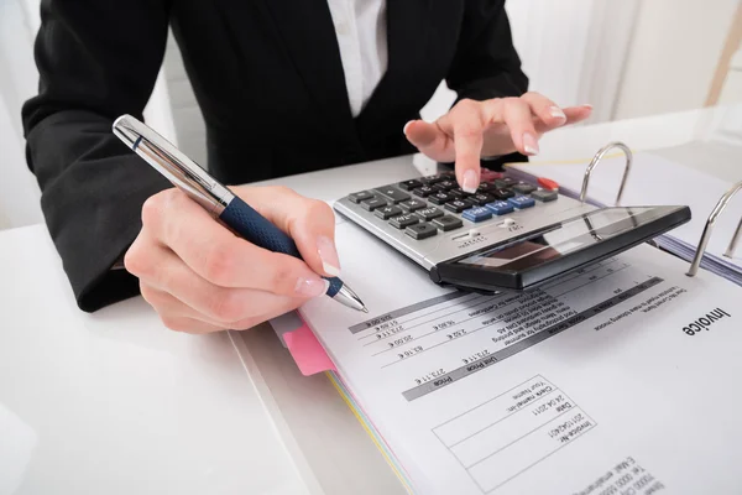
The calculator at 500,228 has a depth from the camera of 29.2 centimeters.
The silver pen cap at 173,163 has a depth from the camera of 20.6 centimeters.
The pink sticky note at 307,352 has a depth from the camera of 22.5 centimeters.
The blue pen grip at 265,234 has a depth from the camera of 21.7 centimeters.
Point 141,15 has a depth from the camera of 41.8 centimeters.
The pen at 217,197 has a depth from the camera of 21.3 centimeters.
